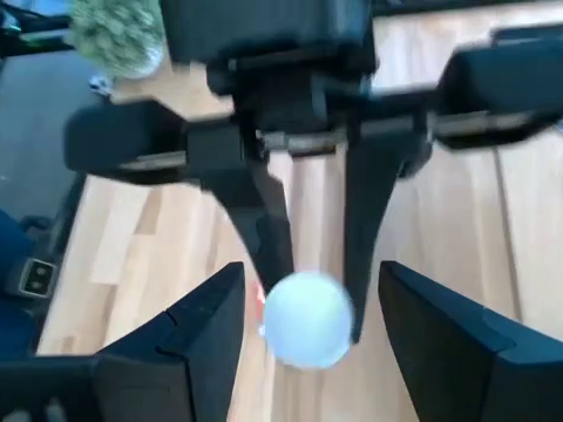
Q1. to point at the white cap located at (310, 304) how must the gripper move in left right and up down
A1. 3 mm left, then 8 mm down

